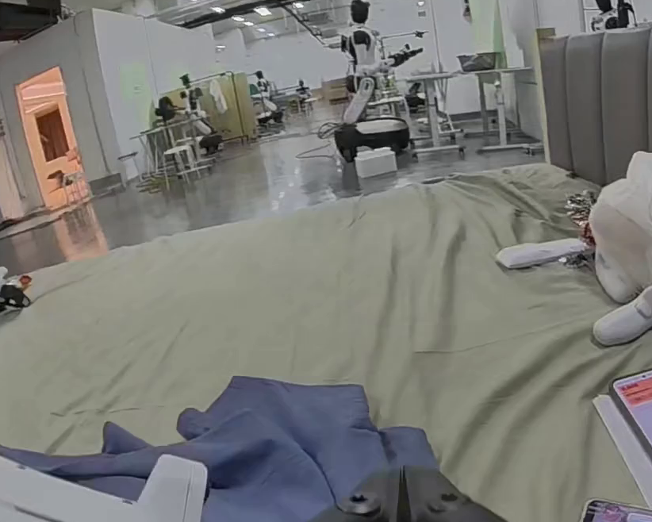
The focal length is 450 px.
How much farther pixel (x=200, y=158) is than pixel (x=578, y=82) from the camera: 578 centimeters.
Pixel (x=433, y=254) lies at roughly 75 centimeters from the camera.
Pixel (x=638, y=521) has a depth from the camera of 23 centimeters.
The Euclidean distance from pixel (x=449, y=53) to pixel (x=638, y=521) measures 619 centimeters.
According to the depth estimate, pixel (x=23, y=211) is 707 centimeters from the camera.
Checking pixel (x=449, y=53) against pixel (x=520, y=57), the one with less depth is pixel (x=520, y=57).
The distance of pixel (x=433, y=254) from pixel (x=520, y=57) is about 342 centimeters.
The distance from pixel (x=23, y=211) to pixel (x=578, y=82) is 870 centimeters.
